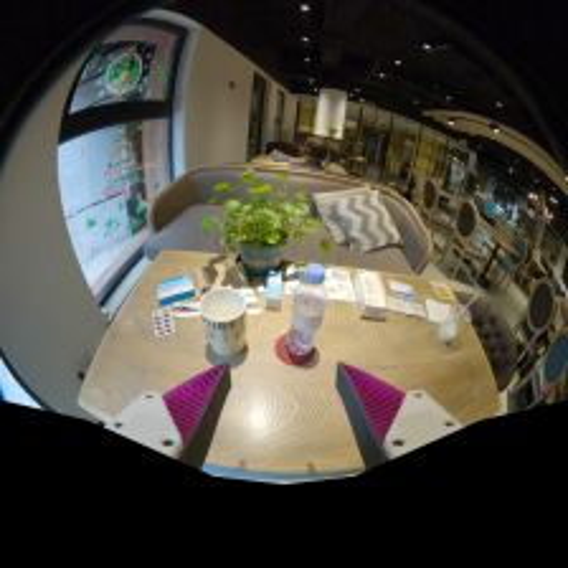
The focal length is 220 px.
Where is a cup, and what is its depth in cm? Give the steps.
Pixel: (224, 323)
Opposite edges: (204, 323), (245, 320)
Size in pixels = √((245 − 204)² + (323 − 320)²) = 41 px
Real size ≈ 7.3 cm
Depth = focal length × real size / size in pixels = 220 × 7.3 / 41 = 39.2 cm
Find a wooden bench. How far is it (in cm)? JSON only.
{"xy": [153, 356], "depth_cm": 41.5}
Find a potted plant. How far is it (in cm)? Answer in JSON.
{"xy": [259, 224], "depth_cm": 56.2}
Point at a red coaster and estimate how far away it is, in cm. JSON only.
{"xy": [297, 353], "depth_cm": 46.4}
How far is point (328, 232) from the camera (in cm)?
144.3
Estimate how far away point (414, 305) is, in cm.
63.7
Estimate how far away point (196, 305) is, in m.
0.548
